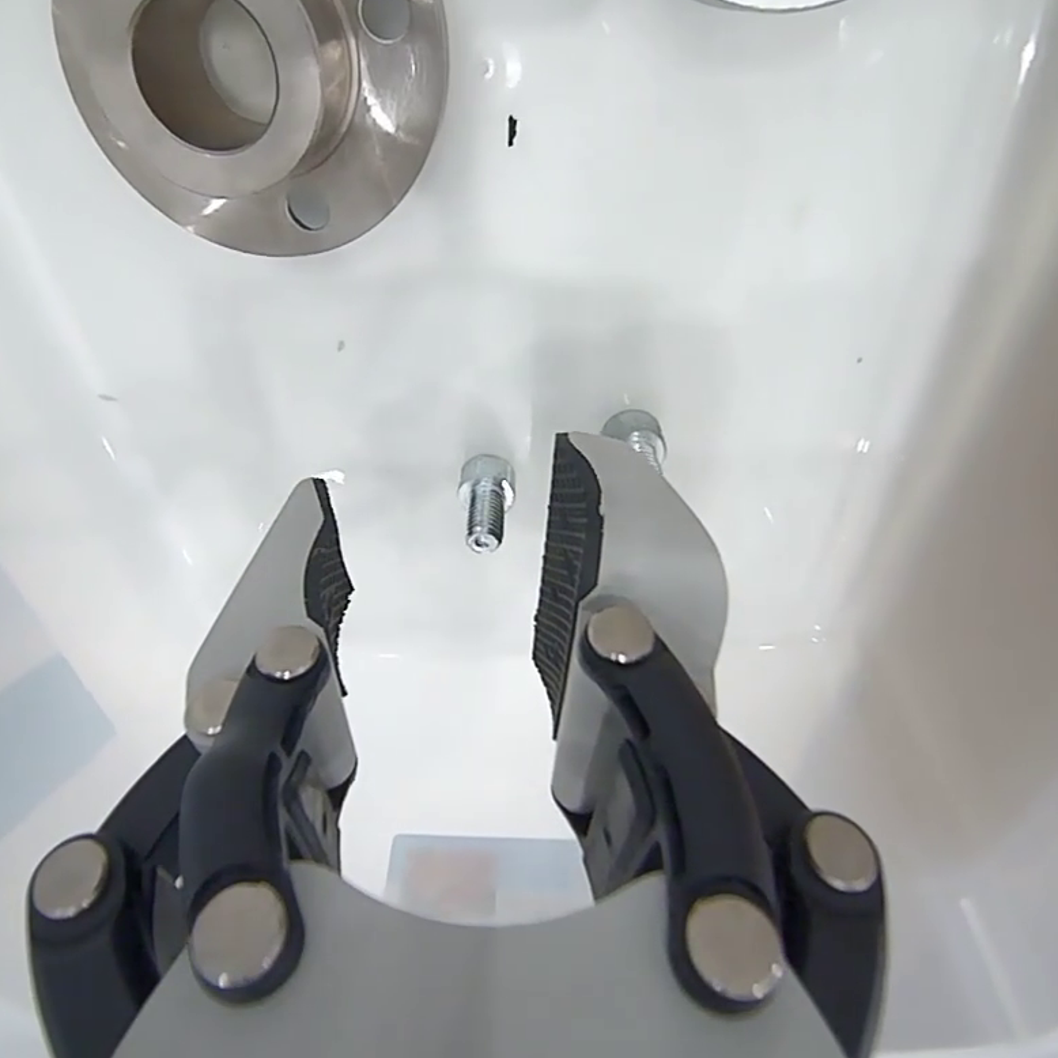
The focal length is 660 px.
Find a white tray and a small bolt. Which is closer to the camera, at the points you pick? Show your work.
White tray: at (1017, 317), depth ≈ 11.3 cm
Small bolt: at (486, 503), depth ≈ 14.1 cm
Depths: 11.3 < 14.1
Closer: white tray
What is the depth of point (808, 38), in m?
0.09
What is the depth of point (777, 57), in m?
0.09
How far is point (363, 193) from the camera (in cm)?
10.3
